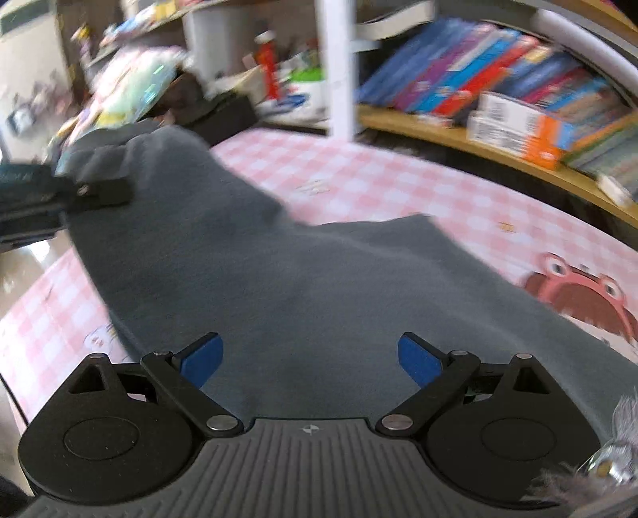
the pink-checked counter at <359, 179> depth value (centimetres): 36.3
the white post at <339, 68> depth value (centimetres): 36.9
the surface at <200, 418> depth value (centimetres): 5.6
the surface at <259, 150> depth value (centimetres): 44.9
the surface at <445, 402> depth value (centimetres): 6.2
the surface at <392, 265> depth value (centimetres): 21.7
